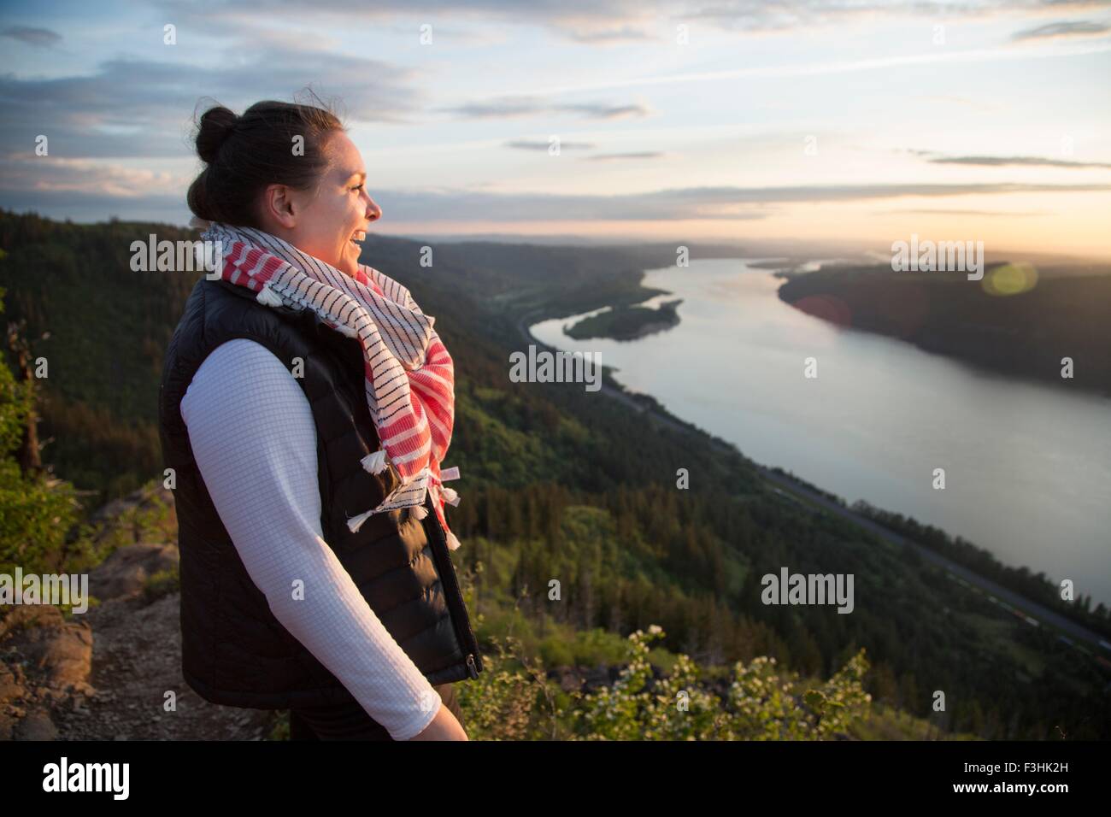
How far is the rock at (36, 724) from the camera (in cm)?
325.0
